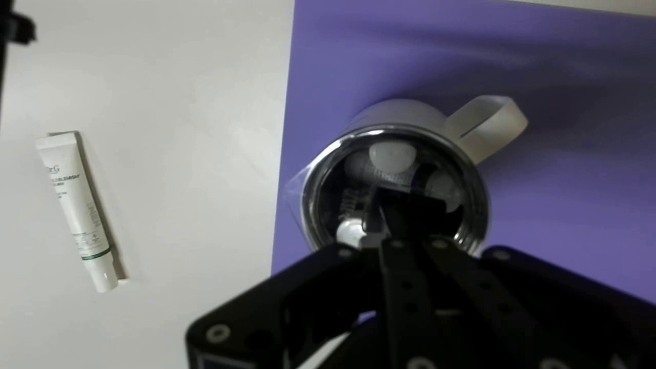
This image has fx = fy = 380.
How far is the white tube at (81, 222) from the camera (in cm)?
33.1
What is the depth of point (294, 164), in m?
0.28
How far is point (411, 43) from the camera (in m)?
0.23
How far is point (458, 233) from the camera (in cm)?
17.2
